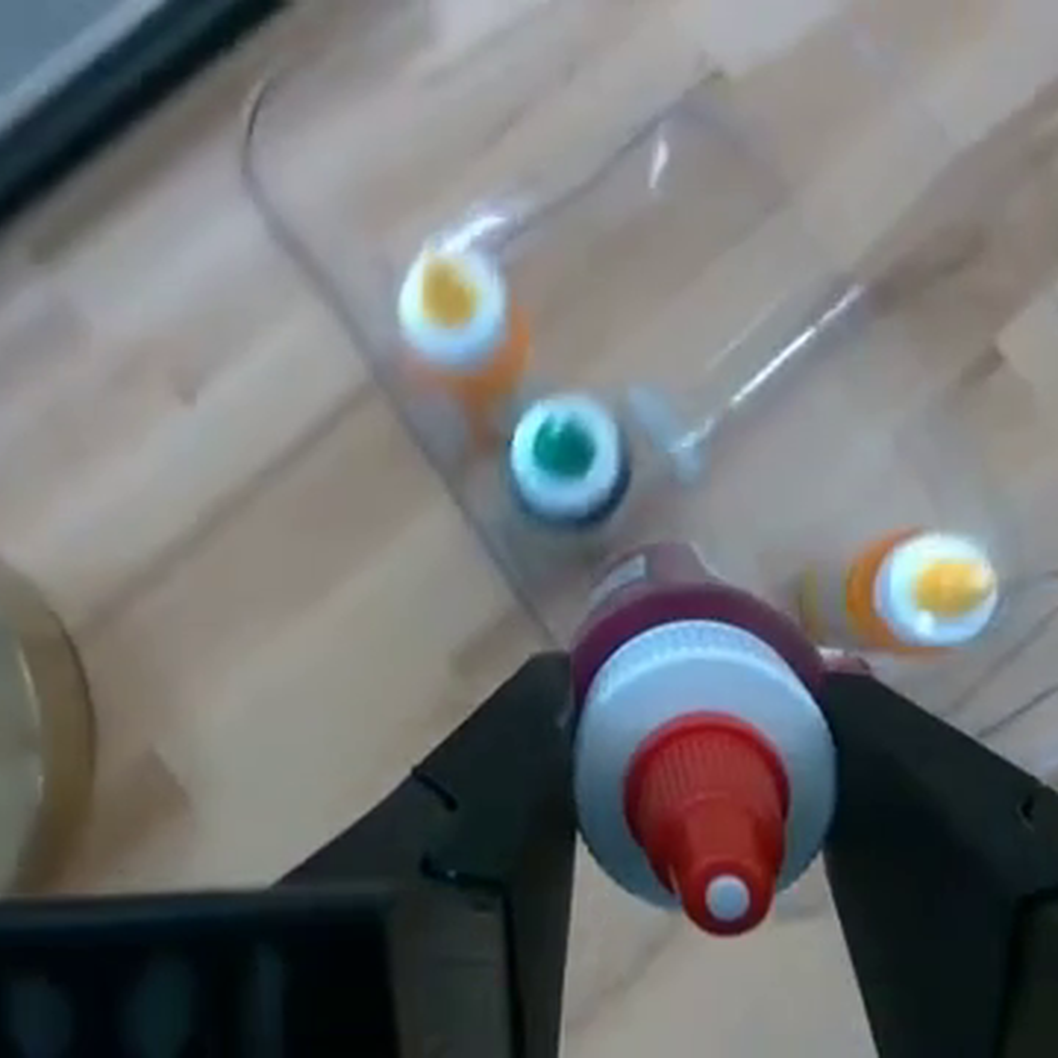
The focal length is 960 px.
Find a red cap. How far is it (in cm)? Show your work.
Pixel: (706, 780)
Opposite edges: (630, 824), (783, 824)
Size in the image = 783 - 630 = 153 px
Actual size ~ 1.4 cm
Distance from the camera = focal length * actual size / size in the image = 960 * 1.4 / 153 = 8.8 cm
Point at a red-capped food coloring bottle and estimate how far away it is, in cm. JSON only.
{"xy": [700, 671], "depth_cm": 9.6}
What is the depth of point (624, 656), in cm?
10.1
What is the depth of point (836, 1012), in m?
0.320
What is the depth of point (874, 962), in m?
0.087
